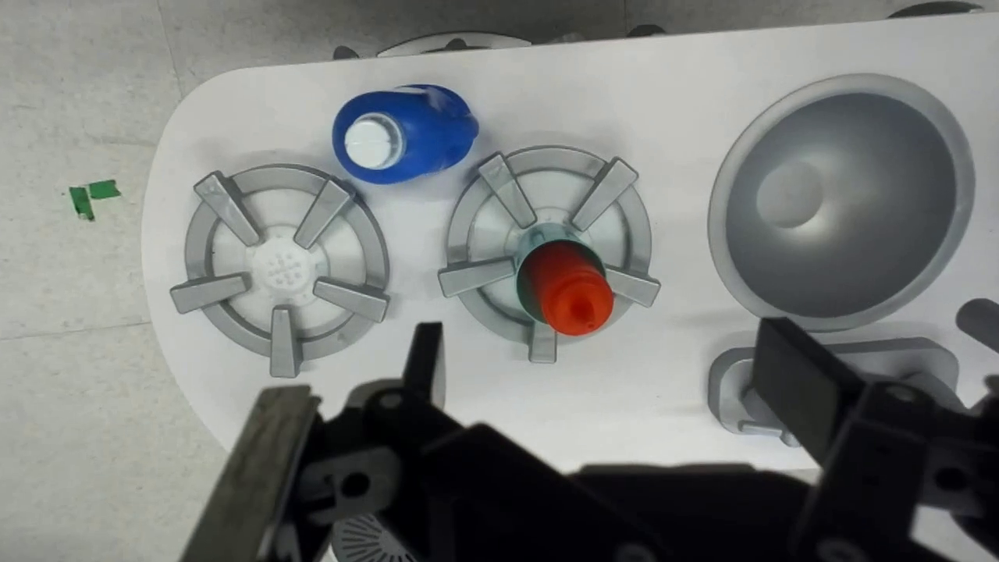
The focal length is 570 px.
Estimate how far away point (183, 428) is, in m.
0.91
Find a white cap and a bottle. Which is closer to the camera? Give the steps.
White cap: at (374, 142), depth ≈ 23.5 cm
Bottle: at (577, 301), depth ≈ 26.5 cm
Compare the depths: 23.5 < 26.5
Closer: white cap
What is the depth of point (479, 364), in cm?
40.0
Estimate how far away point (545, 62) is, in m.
0.35
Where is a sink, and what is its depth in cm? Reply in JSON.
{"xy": [722, 194], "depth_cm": 36.6}
